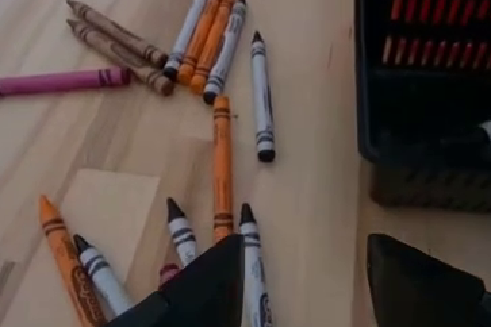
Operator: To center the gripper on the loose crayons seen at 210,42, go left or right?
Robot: Left.
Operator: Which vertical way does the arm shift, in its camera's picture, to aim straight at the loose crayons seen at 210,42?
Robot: Up.
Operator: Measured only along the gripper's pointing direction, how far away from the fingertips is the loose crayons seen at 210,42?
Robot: Approximately 16.7 centimeters.
